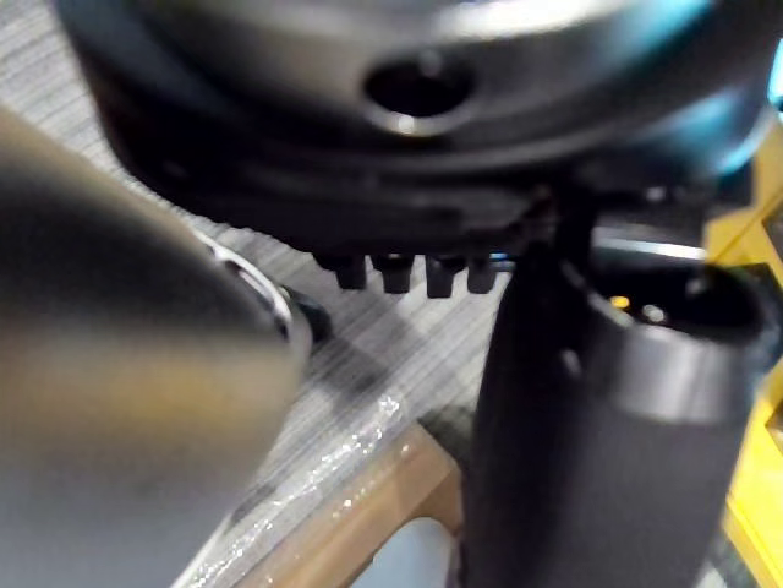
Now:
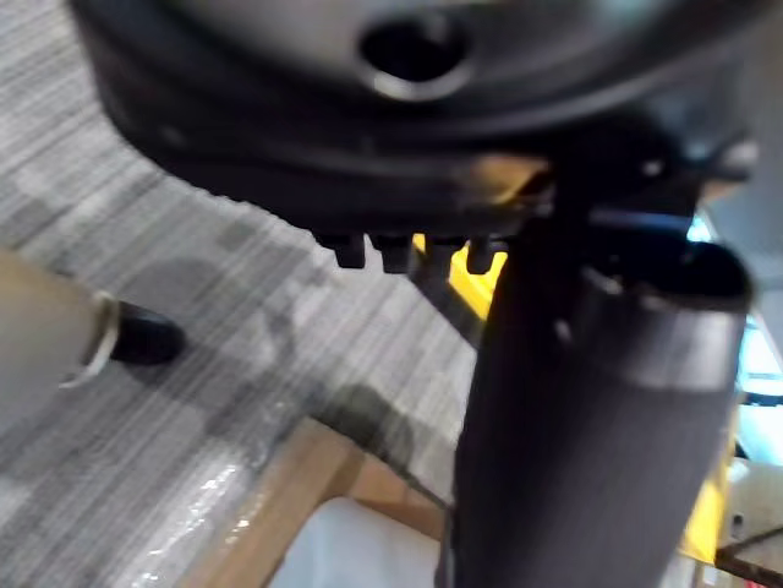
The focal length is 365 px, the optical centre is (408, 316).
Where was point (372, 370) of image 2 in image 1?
hidden
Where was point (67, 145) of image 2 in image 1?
hidden
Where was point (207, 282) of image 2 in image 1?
hidden
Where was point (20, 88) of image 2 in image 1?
hidden
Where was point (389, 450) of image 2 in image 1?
hidden
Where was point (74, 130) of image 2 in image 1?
hidden
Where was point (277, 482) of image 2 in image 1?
[381, 474]
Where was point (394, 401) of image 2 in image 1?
hidden
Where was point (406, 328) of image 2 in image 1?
hidden
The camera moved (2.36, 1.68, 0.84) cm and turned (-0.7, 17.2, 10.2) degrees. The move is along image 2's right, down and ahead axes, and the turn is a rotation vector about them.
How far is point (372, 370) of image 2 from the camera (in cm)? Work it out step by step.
Match in image 1: hidden, so can't triangulate
Estimated depth ≈ 68.3 cm
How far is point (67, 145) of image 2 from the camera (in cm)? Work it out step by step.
Match in image 1: hidden, so can't triangulate
Estimated depth ≈ 49.7 cm
